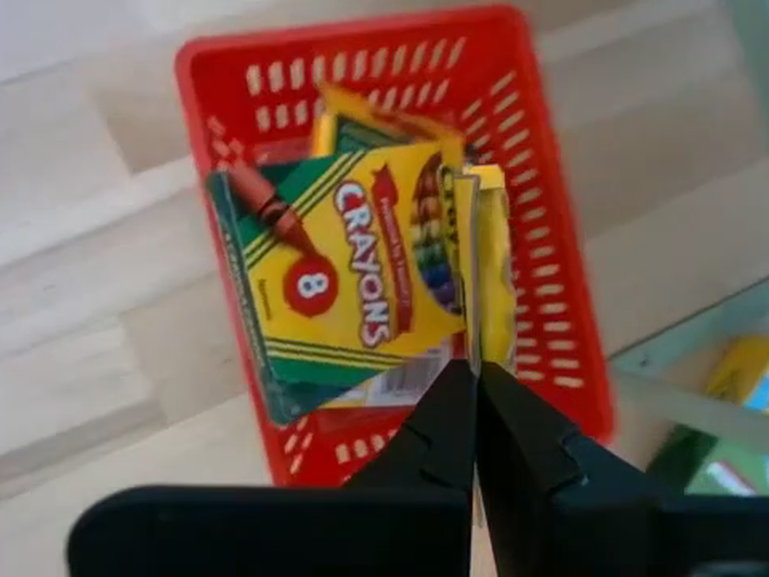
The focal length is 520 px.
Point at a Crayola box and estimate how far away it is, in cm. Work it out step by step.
Position in the image: (353, 306)
Edges: (326, 158), (379, 372)
Span in the image = √((379 - 326)² + (372 - 158)²) = 220 px
Real span ≈ 6.5 cm
Distance from the camera = focal length · real span / span in the image = 520 · 6.5 / 220 = 15.4 cm
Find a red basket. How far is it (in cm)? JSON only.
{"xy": [441, 64], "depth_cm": 18.0}
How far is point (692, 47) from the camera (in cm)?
25.2
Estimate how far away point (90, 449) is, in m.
0.19
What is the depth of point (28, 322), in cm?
18.8
